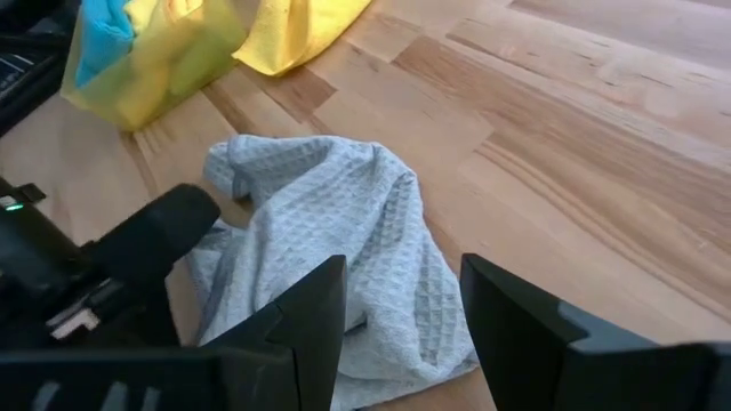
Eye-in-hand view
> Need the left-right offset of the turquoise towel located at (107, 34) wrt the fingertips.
left: 0.262 m
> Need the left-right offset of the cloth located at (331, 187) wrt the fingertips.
left: 0.034 m
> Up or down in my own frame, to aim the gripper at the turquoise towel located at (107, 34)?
up
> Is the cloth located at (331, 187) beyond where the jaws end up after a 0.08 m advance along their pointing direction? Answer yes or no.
yes
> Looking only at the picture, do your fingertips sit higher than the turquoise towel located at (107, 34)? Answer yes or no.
no
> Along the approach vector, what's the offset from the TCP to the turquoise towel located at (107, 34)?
0.290 m
